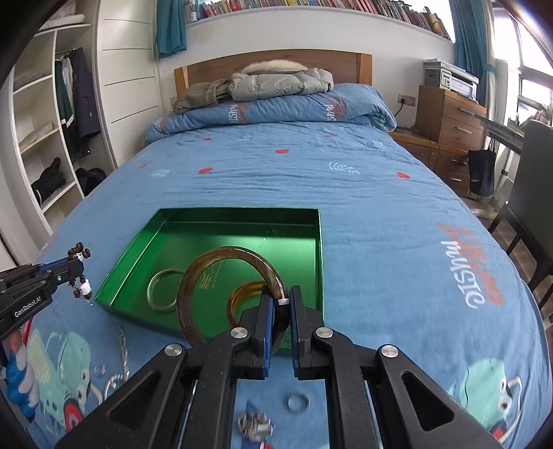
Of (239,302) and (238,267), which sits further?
(238,267)

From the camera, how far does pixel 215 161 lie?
2.043 feet

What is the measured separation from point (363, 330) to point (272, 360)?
0.340 feet

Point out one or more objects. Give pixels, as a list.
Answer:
- silver chain [123, 345]
- brown bead bracelet [80, 252]
- green tray [321, 249]
- amber bangle [242, 294]
- thin pale bangle [154, 301]
- dark brown bangle [221, 256]

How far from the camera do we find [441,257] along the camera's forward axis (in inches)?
10.93

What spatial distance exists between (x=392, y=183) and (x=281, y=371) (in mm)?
494

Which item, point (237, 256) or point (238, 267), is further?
point (238, 267)

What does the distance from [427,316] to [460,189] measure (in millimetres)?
1779

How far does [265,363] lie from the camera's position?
6.6 centimetres

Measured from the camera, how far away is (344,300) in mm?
242

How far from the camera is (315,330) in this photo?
8.0 cm

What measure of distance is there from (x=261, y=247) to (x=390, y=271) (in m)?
0.191

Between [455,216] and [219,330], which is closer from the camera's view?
[219,330]

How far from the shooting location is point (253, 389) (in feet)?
0.542

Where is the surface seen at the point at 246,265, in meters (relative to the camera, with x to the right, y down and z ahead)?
(-0.048, 0.041, 0.290)

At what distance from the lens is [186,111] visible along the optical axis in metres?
1.050

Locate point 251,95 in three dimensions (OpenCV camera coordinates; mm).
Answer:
(-165, -777, 988)

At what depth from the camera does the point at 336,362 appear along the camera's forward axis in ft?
0.199
